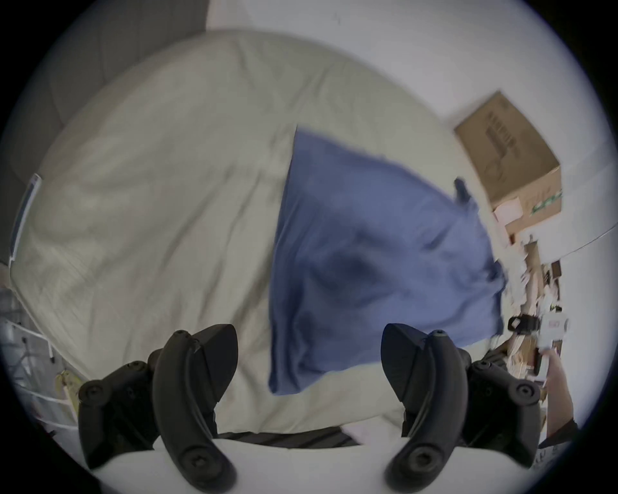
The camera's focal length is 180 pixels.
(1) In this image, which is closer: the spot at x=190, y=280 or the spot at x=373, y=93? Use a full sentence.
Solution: The nearer to the camera, of the spot at x=190, y=280 and the spot at x=373, y=93, is the spot at x=190, y=280.
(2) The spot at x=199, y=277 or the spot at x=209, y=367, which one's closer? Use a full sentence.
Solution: In this photo, of the spot at x=209, y=367 and the spot at x=199, y=277, the one closer to the camera is the spot at x=209, y=367.
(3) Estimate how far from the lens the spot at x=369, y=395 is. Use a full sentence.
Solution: Seen from the camera, the spot at x=369, y=395 lies at a depth of 0.153 m.
